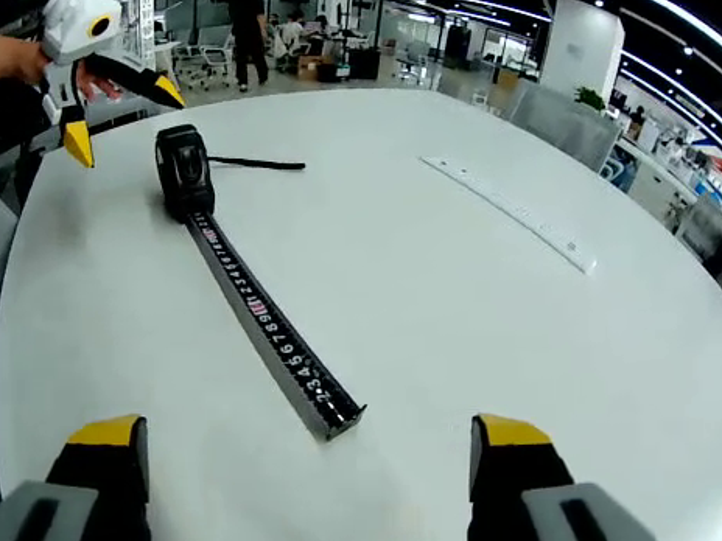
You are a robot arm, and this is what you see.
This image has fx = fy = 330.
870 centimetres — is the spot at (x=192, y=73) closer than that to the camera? yep
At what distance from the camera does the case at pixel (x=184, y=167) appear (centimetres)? 26.5 centimetres
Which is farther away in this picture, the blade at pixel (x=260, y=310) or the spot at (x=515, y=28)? the spot at (x=515, y=28)
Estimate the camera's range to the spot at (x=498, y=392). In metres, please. 0.215 metres
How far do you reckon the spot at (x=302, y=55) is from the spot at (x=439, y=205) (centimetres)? 495.3 centimetres
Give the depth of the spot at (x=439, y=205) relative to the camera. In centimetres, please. 39.0 centimetres
